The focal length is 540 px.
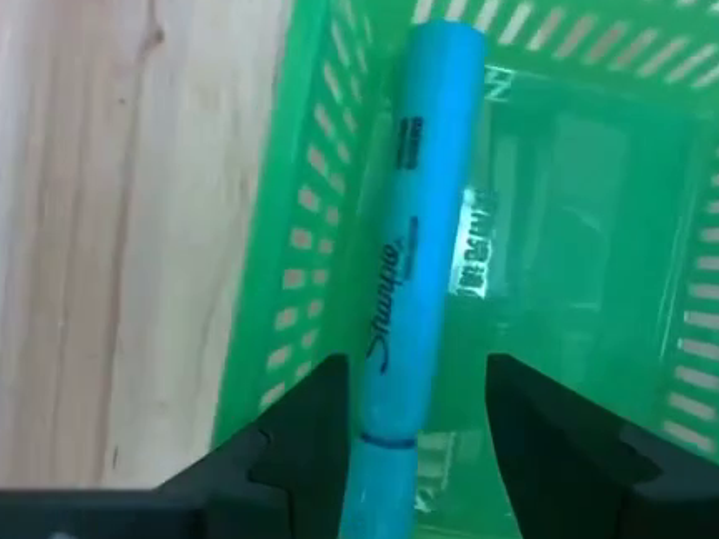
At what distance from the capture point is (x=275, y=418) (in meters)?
0.077

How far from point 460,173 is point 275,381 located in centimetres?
5.9

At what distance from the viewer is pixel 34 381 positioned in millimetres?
137

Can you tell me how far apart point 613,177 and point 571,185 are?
11mm

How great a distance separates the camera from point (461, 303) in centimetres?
13.8

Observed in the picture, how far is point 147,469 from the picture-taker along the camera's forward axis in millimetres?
139

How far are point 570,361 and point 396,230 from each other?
0.202 ft

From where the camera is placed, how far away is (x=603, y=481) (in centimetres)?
6.2

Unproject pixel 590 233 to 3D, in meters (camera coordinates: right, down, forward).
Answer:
(0.060, -0.009, 0.139)

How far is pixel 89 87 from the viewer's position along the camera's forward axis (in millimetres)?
136

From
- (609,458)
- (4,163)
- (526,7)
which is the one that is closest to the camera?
(609,458)

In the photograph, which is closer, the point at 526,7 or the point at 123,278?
the point at 526,7

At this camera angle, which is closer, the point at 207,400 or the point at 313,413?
the point at 313,413

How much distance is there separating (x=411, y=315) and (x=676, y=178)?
0.081 m

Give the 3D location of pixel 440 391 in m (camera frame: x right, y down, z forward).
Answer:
(0.021, 0.032, 0.138)

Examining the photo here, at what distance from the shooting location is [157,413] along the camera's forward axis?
138 mm

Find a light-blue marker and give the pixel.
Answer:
(400, 262)

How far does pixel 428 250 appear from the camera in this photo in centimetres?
11.6
